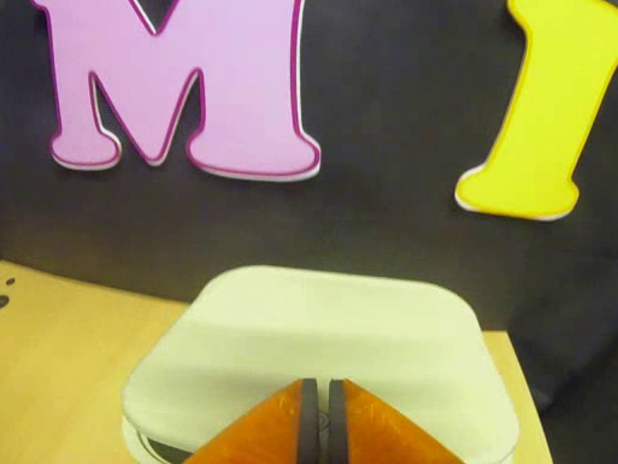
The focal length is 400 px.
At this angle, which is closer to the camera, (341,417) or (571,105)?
(341,417)

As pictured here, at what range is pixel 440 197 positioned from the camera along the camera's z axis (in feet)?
1.338

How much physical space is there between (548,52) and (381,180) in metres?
0.235

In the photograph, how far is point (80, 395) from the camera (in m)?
0.433

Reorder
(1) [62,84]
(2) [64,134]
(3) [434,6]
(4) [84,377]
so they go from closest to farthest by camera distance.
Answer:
(3) [434,6], (1) [62,84], (2) [64,134], (4) [84,377]

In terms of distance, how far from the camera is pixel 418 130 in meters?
0.363

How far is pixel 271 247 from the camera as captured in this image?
49.2 cm

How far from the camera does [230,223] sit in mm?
476

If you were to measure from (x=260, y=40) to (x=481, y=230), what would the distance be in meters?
0.338

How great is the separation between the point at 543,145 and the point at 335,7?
10.24 inches

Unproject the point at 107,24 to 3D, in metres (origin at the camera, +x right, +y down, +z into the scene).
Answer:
(-0.216, -0.246, 0.317)

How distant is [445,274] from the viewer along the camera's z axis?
0.484 meters

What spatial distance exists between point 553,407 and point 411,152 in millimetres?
664

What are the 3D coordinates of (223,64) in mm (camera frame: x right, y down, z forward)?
(-85, -184, 342)

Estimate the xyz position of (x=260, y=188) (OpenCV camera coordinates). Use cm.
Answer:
(-5.4, -5.5, 43.4)

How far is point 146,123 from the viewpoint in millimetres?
393

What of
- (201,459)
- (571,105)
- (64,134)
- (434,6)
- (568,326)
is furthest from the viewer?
(568,326)

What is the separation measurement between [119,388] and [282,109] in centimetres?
46.4

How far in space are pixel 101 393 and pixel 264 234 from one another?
347 millimetres

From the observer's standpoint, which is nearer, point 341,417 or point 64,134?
point 341,417

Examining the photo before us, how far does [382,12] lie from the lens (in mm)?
294

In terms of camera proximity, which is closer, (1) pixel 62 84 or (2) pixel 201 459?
(2) pixel 201 459

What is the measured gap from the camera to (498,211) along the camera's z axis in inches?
15.92
